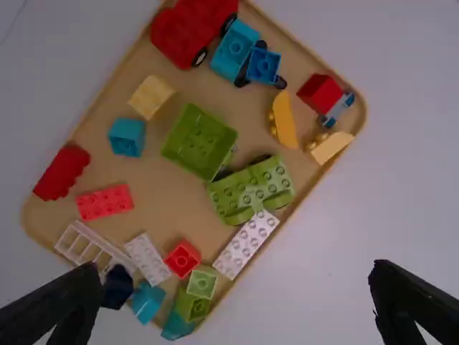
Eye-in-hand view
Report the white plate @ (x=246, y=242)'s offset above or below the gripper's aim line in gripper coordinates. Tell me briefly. You'd move 15.1 cm down.
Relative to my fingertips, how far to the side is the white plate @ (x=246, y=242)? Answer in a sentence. Taken left-right from the claw, the white plate is located 1.2 cm right.
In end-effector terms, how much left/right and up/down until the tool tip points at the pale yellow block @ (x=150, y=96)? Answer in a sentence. The planar move that aligns the end effector with the pale yellow block @ (x=150, y=96) is 9.5 cm left and 1.4 cm up.
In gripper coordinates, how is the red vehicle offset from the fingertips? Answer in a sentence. The fingertips will meet the red vehicle after a gripper-frame move of 5.1 cm left, 7.9 cm up and 26.2 cm forward.
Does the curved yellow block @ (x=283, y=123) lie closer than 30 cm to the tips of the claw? yes
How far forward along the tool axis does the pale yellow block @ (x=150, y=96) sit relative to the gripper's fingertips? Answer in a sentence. The axial distance from the jaws to the pale yellow block @ (x=150, y=96) is 24.9 cm.
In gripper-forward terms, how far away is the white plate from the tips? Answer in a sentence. To be level with the white plate, the gripper must still advance 20.1 cm.
